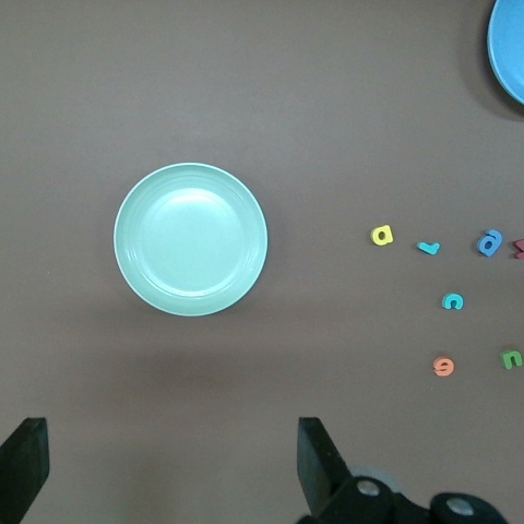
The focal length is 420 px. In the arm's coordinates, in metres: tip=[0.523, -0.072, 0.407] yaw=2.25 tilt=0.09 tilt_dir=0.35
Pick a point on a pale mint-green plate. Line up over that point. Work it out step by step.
Pale mint-green plate: pixel (191, 234)
Going straight down, the gripper lands at: (201, 262)
Error right in the picture: about -0.012 m
Error up in the picture: about 0.037 m
Picture right, in the arm's axes = (cos(yaw), sin(yaw)) = (cos(2.25), sin(2.25)) = (-0.628, 0.778)
Picture up, in the arm's axes = (-sin(yaw), cos(yaw)) = (-0.778, -0.628)
Move = error right * picture right + error up * picture up = -0.012 * (-0.628, 0.778) + 0.037 * (-0.778, -0.628) = (-0.021, -0.033) m
New position = tip + move = (0.523, -0.072) + (-0.021, -0.033) = (0.502, -0.105) m
Length of the move = sqrt((-0.021)^2 + (-0.033)^2) = 0.039 m
Already lined up (within 0.02 m)? 0.039 >= 0.02, so no
